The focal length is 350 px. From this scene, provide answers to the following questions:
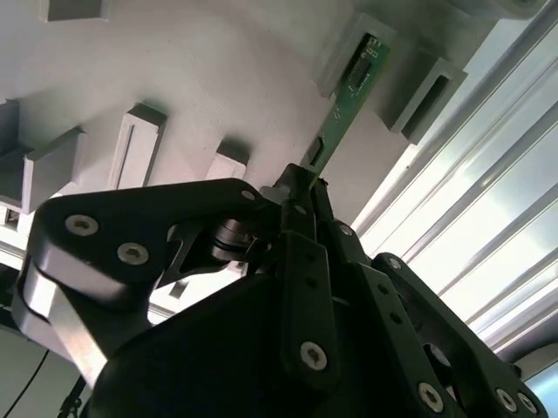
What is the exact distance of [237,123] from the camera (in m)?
0.18

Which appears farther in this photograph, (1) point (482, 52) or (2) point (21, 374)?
(2) point (21, 374)

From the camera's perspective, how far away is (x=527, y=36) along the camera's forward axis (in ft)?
0.53

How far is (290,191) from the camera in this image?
137 mm

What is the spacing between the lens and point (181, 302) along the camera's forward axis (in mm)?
263

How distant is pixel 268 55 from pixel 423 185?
0.12 metres

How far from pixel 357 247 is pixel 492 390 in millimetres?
53

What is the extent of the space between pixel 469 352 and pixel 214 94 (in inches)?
5.85

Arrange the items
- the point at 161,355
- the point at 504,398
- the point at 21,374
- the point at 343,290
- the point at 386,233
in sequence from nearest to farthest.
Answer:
the point at 161,355
the point at 504,398
the point at 343,290
the point at 386,233
the point at 21,374

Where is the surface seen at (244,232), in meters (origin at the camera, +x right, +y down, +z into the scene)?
(-0.010, 0.008, 0.109)

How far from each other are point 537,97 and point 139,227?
199mm

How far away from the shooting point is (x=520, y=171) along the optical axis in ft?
0.64

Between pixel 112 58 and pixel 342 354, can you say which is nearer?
pixel 342 354

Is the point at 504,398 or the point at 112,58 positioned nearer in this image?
the point at 504,398

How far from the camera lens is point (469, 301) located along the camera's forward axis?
250mm

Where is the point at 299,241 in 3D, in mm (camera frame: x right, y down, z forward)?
(6, 9, 95)

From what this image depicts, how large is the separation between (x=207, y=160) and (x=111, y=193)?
106mm

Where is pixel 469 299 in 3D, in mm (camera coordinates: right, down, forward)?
(140, 67, 249)

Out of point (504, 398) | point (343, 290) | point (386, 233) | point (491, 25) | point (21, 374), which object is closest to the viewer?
point (504, 398)

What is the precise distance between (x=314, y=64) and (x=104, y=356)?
0.15 metres

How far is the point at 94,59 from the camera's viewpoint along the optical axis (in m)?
0.16

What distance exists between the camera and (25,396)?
4.099 feet

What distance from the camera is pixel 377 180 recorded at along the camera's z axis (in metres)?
0.19
